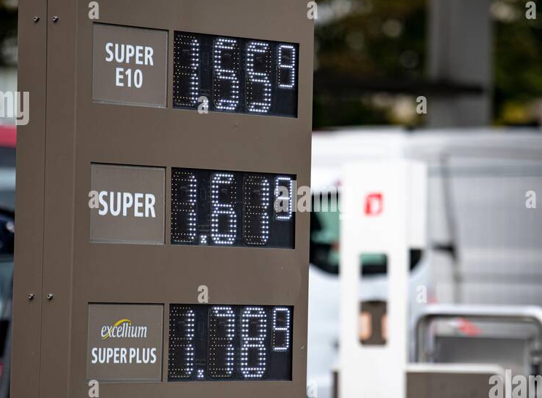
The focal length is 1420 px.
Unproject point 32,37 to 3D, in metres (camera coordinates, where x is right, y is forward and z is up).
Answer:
(-0.86, 5.20, 0.59)

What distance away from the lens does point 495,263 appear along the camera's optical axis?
47.2 ft

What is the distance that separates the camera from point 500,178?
47.3 ft

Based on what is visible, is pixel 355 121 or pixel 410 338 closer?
pixel 410 338

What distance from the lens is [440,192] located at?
14.4m

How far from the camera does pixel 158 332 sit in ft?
17.5

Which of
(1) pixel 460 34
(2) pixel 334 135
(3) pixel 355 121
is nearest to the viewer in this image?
(2) pixel 334 135

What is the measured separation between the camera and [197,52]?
544 cm

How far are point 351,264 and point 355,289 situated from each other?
5.9 inches

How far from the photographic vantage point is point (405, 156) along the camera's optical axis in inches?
577

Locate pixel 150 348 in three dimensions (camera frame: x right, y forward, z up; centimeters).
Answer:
(-45, 533, -56)

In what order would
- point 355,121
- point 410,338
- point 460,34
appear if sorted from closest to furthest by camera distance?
point 410,338
point 460,34
point 355,121

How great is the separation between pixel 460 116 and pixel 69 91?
16708 millimetres

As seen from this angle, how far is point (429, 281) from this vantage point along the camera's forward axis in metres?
13.0

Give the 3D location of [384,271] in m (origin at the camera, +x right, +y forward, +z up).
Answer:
(0.64, 8.09, -0.41)

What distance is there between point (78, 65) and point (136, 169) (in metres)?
0.44

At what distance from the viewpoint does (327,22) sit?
34.3 meters

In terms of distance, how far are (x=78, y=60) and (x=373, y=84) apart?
1628 cm

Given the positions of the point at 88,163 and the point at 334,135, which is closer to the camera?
the point at 88,163

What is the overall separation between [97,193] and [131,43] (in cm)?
58

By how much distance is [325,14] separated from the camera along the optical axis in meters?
34.6

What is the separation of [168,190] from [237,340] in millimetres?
643

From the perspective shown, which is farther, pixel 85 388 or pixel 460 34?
pixel 460 34
